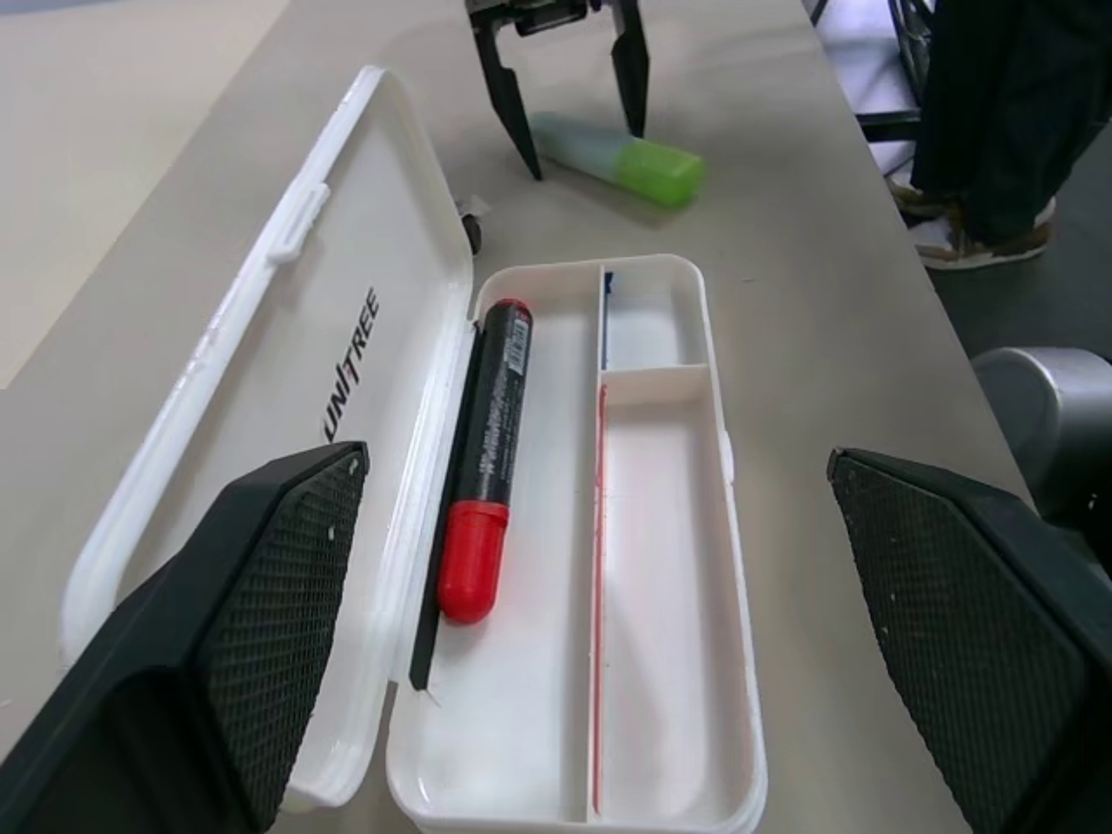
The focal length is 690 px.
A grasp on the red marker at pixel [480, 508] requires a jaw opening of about 1.5 centimetres.
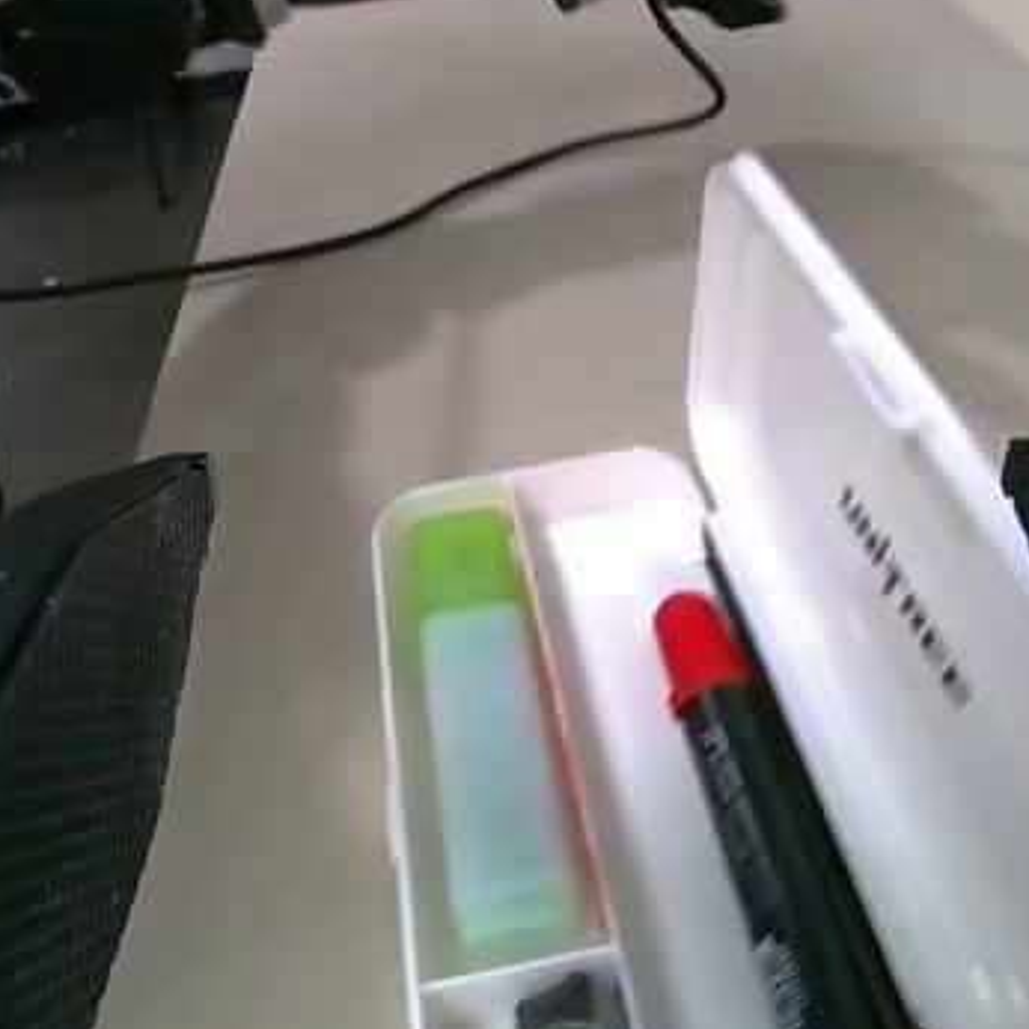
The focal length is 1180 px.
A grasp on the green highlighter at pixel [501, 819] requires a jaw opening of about 2.7 centimetres.
